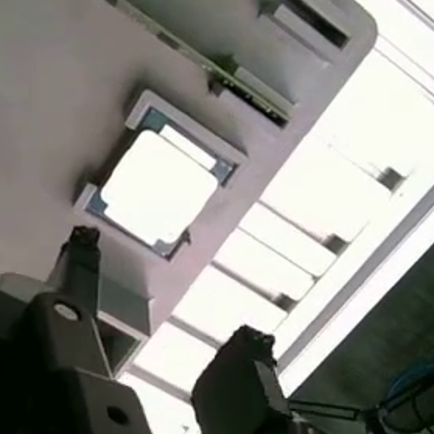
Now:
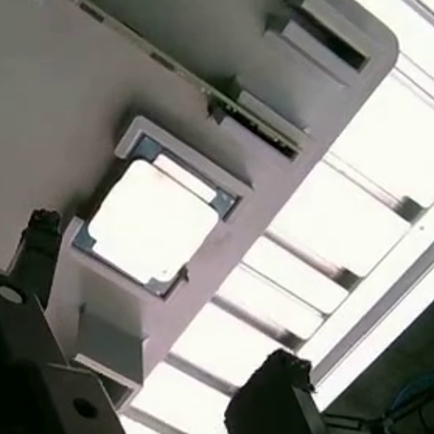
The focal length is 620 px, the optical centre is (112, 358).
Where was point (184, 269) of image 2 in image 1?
[186, 232]
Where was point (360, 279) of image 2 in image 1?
[346, 243]
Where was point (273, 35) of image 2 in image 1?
[265, 17]
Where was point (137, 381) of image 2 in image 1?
[145, 334]
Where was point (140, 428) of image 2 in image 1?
[146, 386]
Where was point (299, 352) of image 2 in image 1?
[290, 314]
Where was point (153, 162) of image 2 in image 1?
[159, 132]
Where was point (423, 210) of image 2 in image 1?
[403, 179]
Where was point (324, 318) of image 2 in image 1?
[314, 280]
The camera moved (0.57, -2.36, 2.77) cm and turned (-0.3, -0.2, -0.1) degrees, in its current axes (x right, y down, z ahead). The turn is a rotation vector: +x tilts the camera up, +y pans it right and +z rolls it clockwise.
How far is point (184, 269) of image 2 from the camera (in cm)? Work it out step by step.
Match in image 1: (186, 232)
Lens distortion: small
With the camera's turn undone = (186, 232) rotated by (0.3, 0.2, 0.1) degrees = (189, 229)
Disparity in y = 229 − 269 = -40 px
Pixels from centre = 229 − 358 = -129 px
Depth = (focal length × move down − pixels from centre × move ahead) ÷ disparity = (620 × (-2.36) − (-129) × 2.77) ÷ (-40) = (-1463.2 − (-357.33)) ÷ (-40) = -1105.87 ÷ (-40) = 27.6 cm
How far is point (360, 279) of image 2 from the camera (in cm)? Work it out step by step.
Match in image 1: (346, 243)
Lens distortion: small
With the camera's turn undone = (346, 243) rotated by (0.3, 0.2, 0.1) degrees = (349, 240)
Disparity in y = 240 − 279 = -39 px
Pixels from centre = 240 − 358 = -118 px
Depth = (focal length × move down − pixels from centre × move ahead) ÷ disparity = (620 × (-2.36) − (-118) × 2.77) ÷ (-39) = (-1463.2 − (-326.86)) ÷ (-39) = -1136.34 ÷ (-39) = 29.1 cm
